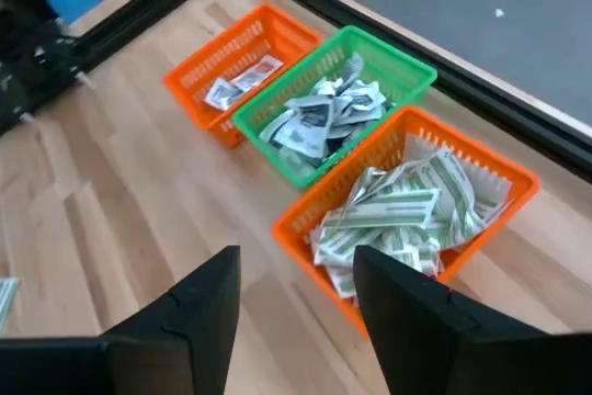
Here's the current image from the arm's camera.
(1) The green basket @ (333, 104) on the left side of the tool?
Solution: no
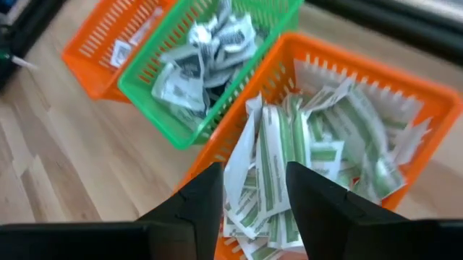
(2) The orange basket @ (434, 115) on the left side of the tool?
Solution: no
